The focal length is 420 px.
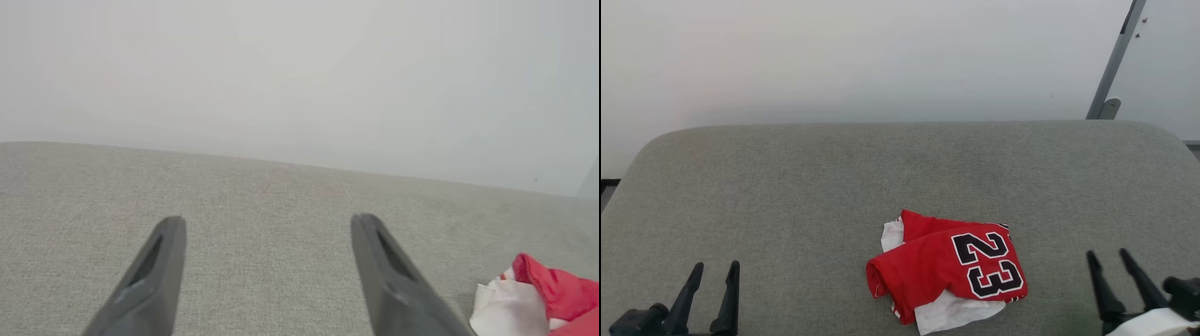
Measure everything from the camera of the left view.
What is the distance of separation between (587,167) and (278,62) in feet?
2.09

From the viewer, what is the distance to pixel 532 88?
0.72 metres

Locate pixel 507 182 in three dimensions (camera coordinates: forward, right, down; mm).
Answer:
(801, 390, 26)

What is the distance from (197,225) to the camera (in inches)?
14.33

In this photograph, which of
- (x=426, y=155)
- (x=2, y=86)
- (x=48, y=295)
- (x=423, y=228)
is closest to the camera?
(x=48, y=295)

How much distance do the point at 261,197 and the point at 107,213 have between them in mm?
150

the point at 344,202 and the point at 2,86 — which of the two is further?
the point at 2,86

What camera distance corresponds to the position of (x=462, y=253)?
15.40 inches

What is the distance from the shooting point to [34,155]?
45.4 centimetres

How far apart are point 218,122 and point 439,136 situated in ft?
1.25

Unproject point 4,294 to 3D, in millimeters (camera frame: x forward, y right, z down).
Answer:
(265, -201, 87)

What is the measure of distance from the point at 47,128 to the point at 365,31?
20.04 inches

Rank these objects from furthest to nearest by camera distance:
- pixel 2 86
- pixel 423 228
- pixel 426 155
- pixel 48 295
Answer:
pixel 426 155 → pixel 2 86 → pixel 423 228 → pixel 48 295

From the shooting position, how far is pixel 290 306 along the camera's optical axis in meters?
0.30

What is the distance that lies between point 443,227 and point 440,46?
34.9 centimetres

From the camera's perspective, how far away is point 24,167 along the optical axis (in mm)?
427

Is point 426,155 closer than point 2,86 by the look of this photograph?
No

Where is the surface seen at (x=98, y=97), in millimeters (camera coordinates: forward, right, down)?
(601, -302, -107)

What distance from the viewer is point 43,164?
1.440 feet

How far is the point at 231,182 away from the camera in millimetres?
449

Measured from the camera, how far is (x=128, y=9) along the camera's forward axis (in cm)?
55.5

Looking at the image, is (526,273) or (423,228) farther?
(423,228)

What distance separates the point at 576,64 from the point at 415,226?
51.1cm
